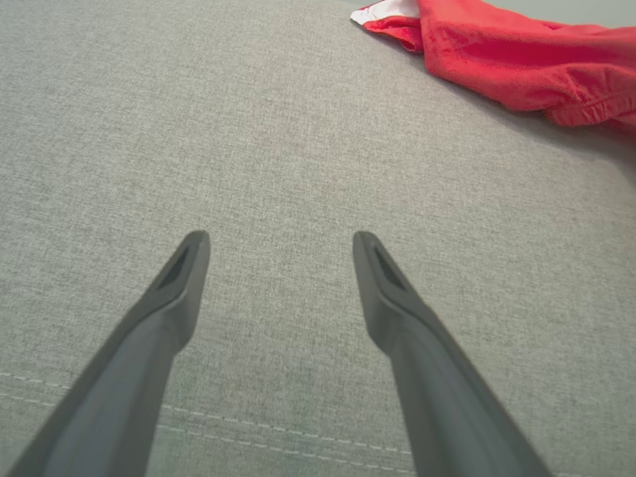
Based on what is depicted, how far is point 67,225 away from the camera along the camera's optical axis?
151mm

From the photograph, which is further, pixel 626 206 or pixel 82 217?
pixel 626 206

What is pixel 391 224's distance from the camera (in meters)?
0.20

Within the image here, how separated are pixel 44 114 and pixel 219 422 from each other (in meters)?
0.19

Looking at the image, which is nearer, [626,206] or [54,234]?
[54,234]

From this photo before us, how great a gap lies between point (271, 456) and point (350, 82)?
241 millimetres

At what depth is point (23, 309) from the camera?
13.3 centimetres

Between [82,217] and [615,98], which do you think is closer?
[82,217]

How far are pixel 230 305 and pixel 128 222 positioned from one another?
6.4 cm

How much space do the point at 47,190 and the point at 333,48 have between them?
0.795 feet

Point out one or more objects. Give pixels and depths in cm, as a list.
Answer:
- garment [534,59]: 26.8 cm

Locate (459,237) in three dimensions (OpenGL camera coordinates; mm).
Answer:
(75, 1, -202)

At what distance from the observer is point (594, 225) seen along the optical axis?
233 millimetres

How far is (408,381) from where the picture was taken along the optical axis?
0.07m

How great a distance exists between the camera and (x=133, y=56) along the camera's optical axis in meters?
0.23

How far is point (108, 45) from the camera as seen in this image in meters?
0.23

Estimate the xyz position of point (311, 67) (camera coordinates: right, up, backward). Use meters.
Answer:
(-0.005, 0.129, -0.265)

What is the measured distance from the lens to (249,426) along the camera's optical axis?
0.470 ft
